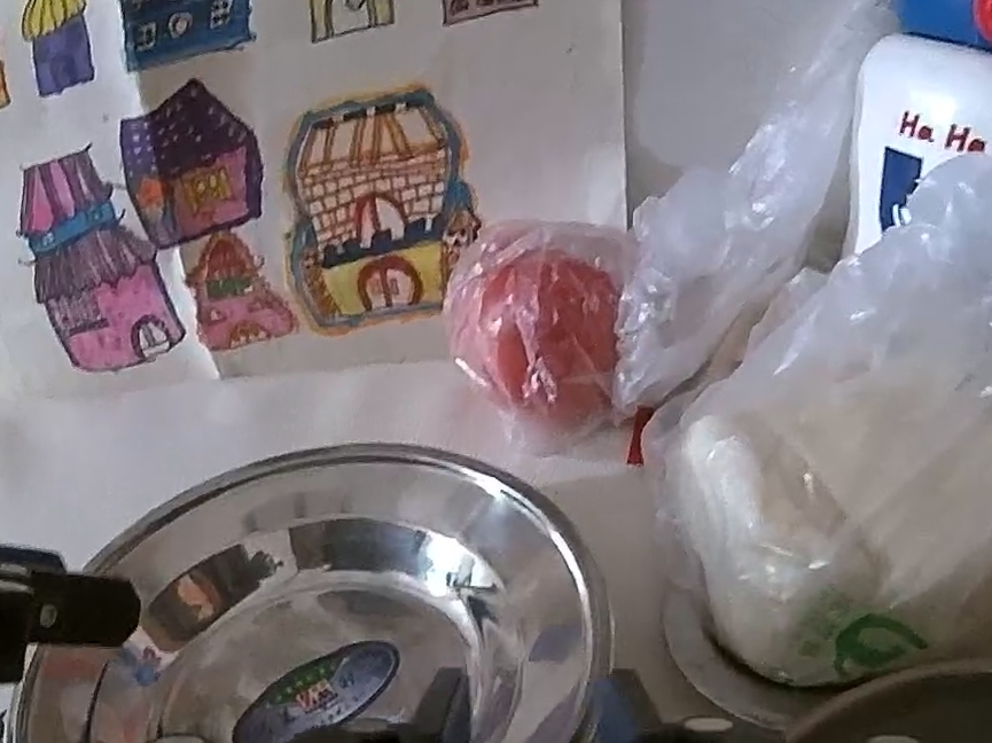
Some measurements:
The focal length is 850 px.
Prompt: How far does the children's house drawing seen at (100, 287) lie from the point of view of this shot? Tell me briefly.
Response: Estimated at 36.2 cm.

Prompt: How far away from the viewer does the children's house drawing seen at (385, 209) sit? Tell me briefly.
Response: 33.6 cm or so.

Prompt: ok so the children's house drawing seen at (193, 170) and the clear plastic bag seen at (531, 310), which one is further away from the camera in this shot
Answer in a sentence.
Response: I think the children's house drawing.

